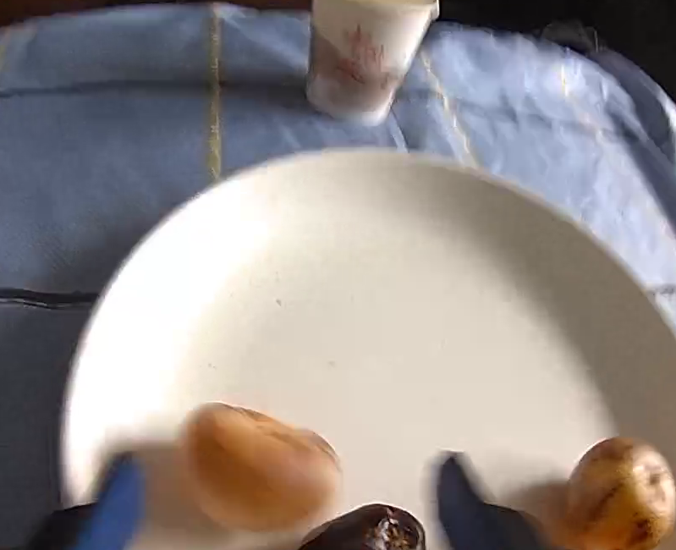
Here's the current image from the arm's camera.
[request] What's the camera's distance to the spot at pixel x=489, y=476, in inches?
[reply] Close to 7.1 in.
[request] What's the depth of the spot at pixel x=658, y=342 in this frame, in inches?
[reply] It's about 8.4 in away.
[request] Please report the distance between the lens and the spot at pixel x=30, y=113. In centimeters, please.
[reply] It's roughly 25.9 cm from the lens.
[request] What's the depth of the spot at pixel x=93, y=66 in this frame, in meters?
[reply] Approximately 0.297 m.
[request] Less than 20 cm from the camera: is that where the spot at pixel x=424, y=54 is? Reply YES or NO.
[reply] NO
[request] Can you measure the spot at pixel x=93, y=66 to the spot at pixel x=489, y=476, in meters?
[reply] It's about 0.326 m.
